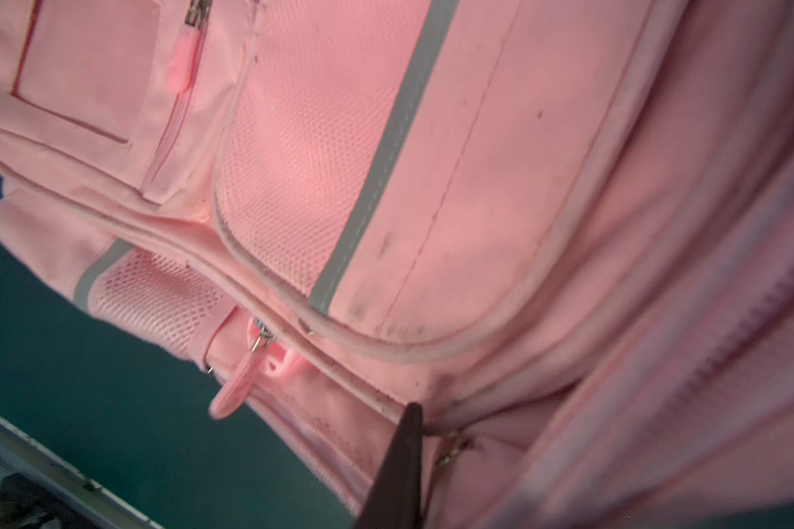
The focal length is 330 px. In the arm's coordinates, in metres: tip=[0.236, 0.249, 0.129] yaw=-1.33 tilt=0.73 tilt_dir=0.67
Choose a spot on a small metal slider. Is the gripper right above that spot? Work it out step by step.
Small metal slider: pixel (457, 447)
Where the gripper would land: (444, 426)
Gap right in the picture ≈ 0.007 m
Gap up in the picture ≈ -0.003 m
Picture right, in the arm's axes = (cos(yaw), sin(yaw)) = (cos(-1.33), sin(-1.33)) = (0.238, -0.971)
Picture up, in the arm's axes = (-sin(yaw), cos(yaw)) = (0.971, 0.238)
Move = gap right · picture right + gap up · picture up = 0.007 · (0.238, -0.971) + (-0.003) · (0.971, 0.238) = (-0.001, -0.008) m
Goal = tip + move = (0.236, 0.249) + (-0.001, -0.008) = (0.235, 0.241) m
Length of the move = √((-0.001)² + (-0.008)²) = 0.008 m
Lined up (within 0.02 m)? 0.008 < 0.02, so yes
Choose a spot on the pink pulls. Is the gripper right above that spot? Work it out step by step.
Pink pulls: pixel (239, 388)
Where the gripper would land: (444, 426)
Gap right in the picture ≈ -0.096 m
Gap up in the picture ≈ 0.001 m
Picture right, in the arm's axes = (cos(yaw), sin(yaw)) = (cos(-1.33), sin(-1.33)) = (0.238, -0.971)
Picture up, in the arm's axes = (-sin(yaw), cos(yaw)) = (0.971, 0.238)
Move = gap right · picture right + gap up · picture up = -0.096 · (0.238, -0.971) + 0.001 · (0.971, 0.238) = (-0.022, 0.093) m
Goal = tip + move = (0.236, 0.249) + (-0.022, 0.093) = (0.214, 0.342) m
Length of the move = √((-0.022)² + 0.093²) = 0.096 m
Lined up (within 0.02 m)? 0.096 ≥ 0.02, so no
